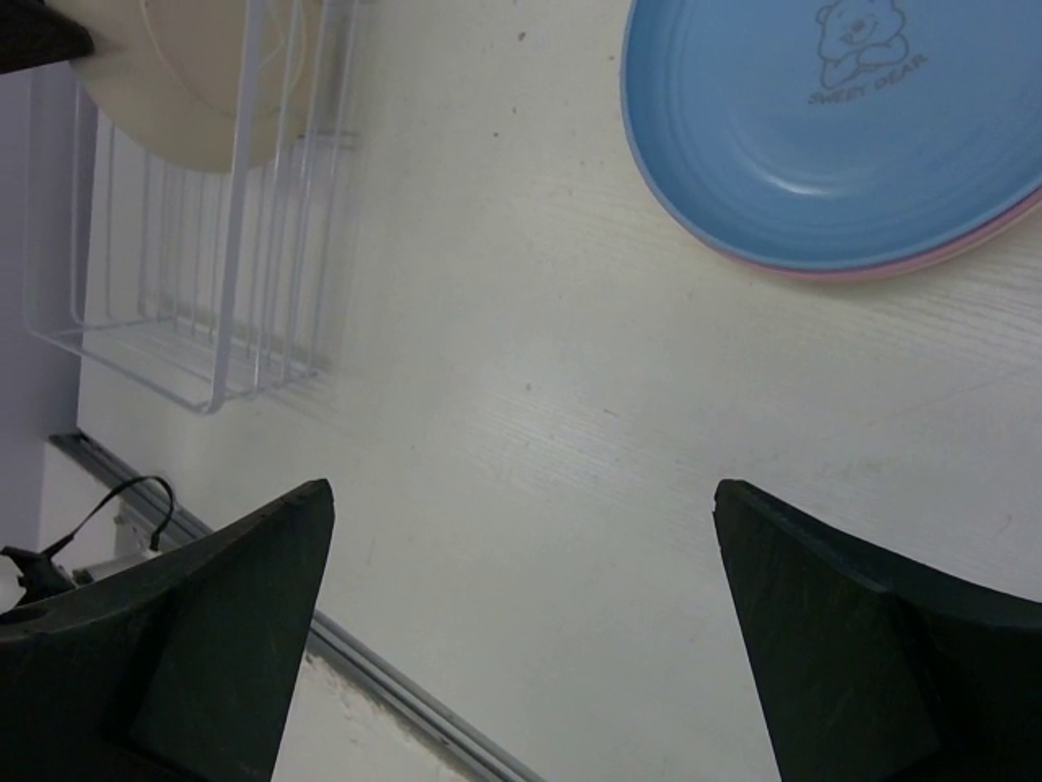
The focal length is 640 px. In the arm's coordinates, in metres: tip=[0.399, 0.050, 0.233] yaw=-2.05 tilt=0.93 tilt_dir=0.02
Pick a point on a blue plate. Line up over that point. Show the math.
Blue plate: pixel (816, 134)
Spot straight below the gripper: (761, 412)
Error right in the picture ≈ 0.034 m
Error up in the picture ≈ 0.132 m
Picture right, in the arm's axes = (cos(yaw), sin(yaw)) = (cos(-2.05), sin(-2.05)) = (-0.461, -0.887)
Picture up, in the arm's axes = (-sin(yaw), cos(yaw)) = (0.887, -0.461)
Move = error right · picture right + error up · picture up = 0.034 · (-0.461, -0.887) + 0.132 · (0.887, -0.461) = (0.101, -0.091) m
Goal = tip + move = (0.399, 0.050) + (0.101, -0.091) = (0.500, -0.041) m
Distance to move = √(0.101² + (-0.091)²) = 0.136 m
Already lined up (within 0.02 m)? 0.136 ≥ 0.02, so no
